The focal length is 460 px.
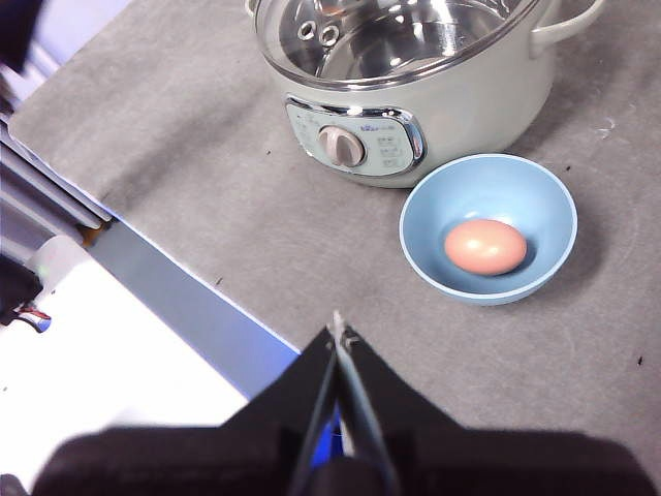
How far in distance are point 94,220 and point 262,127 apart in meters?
1.354

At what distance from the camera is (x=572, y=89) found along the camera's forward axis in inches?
17.08

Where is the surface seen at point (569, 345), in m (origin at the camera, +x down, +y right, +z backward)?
(0.070, 0.162, -0.329)

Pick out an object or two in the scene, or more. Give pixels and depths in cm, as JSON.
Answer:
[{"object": "egg", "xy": [484, 247], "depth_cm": 34.5}]

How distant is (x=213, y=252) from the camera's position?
1.543 feet

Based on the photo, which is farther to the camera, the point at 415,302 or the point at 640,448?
the point at 415,302

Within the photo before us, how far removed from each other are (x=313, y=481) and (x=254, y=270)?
381mm

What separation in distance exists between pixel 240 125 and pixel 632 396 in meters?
0.465

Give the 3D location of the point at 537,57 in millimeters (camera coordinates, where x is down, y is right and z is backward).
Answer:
(-136, 143, -336)

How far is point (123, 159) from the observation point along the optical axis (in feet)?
1.927

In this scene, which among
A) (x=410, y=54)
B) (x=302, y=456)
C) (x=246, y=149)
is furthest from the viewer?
(x=246, y=149)

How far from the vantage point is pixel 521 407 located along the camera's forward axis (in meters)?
0.318

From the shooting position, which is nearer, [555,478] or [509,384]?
[555,478]

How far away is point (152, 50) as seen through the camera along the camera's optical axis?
70.0cm

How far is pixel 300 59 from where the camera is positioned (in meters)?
0.398

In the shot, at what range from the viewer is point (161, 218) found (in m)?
0.516

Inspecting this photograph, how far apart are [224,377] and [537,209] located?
0.293 metres

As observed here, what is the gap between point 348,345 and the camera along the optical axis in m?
0.114
